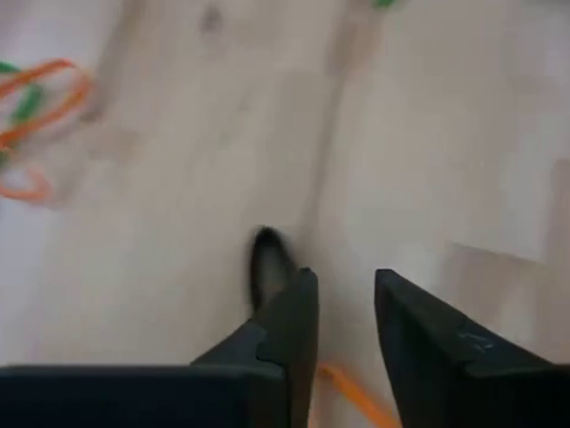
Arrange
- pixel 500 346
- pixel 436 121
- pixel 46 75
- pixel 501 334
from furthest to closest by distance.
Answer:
pixel 46 75
pixel 436 121
pixel 501 334
pixel 500 346

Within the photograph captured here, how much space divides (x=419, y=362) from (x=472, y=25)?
0.565 feet

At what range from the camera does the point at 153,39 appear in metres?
0.19

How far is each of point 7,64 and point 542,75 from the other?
0.833 feet

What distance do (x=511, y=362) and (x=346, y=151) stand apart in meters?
0.12

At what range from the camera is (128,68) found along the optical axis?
18.9 cm

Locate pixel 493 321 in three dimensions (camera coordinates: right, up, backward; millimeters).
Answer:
(84, -43, -148)

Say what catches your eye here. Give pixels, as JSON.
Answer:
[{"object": "small black rubber band", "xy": [267, 264]}]

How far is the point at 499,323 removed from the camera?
0.15m

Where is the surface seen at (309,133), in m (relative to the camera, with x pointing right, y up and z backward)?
(0.011, 0.036, -0.173)

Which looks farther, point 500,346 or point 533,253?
point 533,253

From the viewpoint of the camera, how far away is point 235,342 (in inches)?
2.57

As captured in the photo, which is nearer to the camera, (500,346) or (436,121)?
(500,346)

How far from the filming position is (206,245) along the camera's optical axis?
166 millimetres

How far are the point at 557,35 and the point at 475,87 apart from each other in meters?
0.05

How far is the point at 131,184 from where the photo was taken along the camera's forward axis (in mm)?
175

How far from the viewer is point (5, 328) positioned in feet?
0.54

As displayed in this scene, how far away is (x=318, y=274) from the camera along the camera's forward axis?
0.16 m
